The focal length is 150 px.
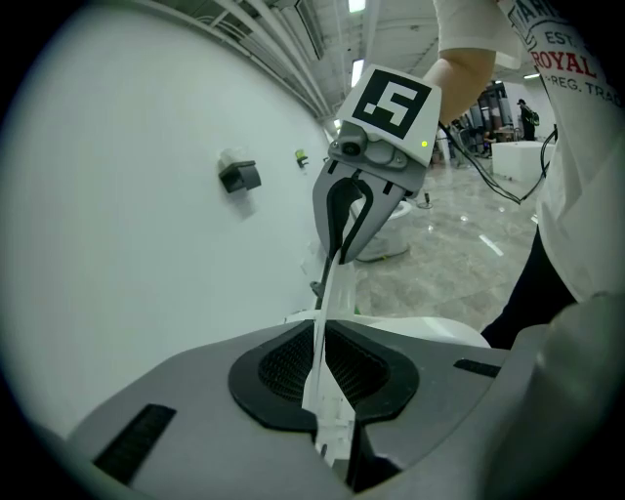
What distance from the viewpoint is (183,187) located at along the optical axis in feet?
1.30

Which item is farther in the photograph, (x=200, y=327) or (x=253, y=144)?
(x=253, y=144)

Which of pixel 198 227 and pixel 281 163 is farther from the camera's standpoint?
pixel 281 163

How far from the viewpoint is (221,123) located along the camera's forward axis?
56.8 cm

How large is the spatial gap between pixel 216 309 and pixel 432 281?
49.49 inches

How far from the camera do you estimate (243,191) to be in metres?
0.68

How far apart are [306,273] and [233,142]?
97.3cm

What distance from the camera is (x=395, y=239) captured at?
48.12 inches

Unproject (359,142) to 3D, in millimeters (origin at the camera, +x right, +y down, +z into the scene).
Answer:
(38, -92, 109)

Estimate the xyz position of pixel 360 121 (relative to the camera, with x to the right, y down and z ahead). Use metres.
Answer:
(0.039, -0.110, 0.102)

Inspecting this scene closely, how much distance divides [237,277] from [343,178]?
570mm

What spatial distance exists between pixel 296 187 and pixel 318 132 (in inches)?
127.74

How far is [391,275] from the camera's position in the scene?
1.10 meters

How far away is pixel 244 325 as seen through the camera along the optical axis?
0.52 metres

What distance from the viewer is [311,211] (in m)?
1.50

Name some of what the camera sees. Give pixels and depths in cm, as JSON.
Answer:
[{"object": "small black fixture", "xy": [240, 176], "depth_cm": 56.2}, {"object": "white toilet lid", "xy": [426, 329], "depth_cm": 34.6}]

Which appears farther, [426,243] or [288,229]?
[426,243]

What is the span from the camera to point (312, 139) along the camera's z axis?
2.44m
